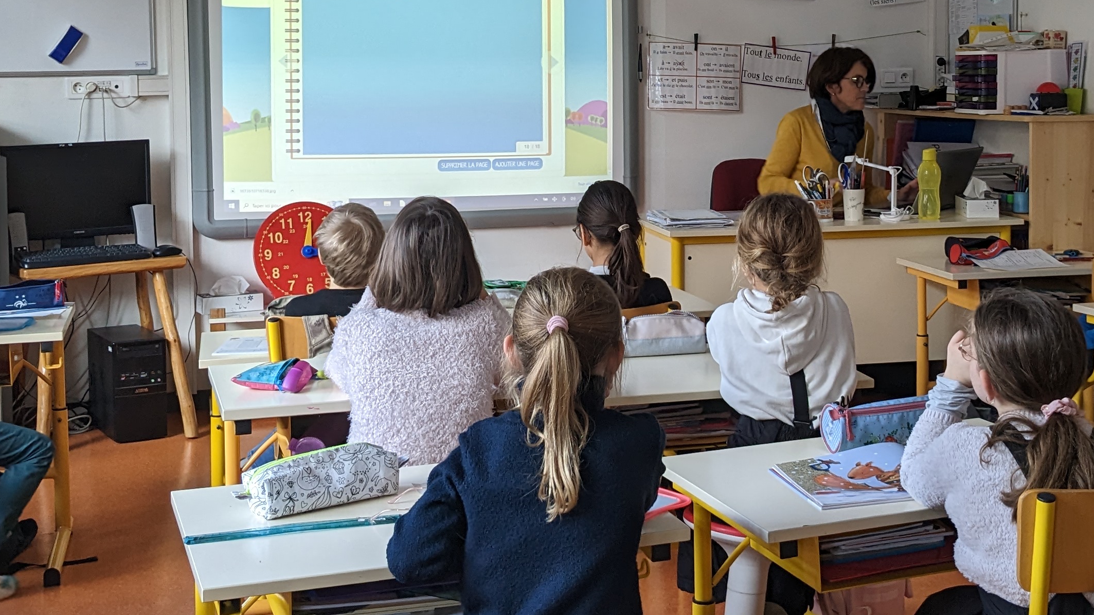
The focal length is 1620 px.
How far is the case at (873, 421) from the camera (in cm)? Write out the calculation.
Endpoints: (819, 419), (923, 412)
Actual span ≈ 19.5 cm
Span in the image = √((923 - 819)² + (419 - 412)²) = 104 px
Distance from the camera = focal length · actual span / span in the image = 1620 · 19.5 / 104 = 303.8 cm
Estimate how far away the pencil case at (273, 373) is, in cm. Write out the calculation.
Endpoints: (232, 378), (313, 378)
Actual span ≈ 17.9 cm
Span in the image = 313 - 232 = 81 px
Distance from the camera = focal length · actual span / span in the image = 1620 · 17.9 / 81 = 358.0 cm
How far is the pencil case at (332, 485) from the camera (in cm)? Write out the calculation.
Endpoints: (249, 493), (400, 461)
Actual span ≈ 25.5 cm
Span in the image = √((400 - 249)² + (493 - 461)²) = 154 px
Distance from the camera = focal length · actual span / span in the image = 1620 · 25.5 / 154 = 268.2 cm
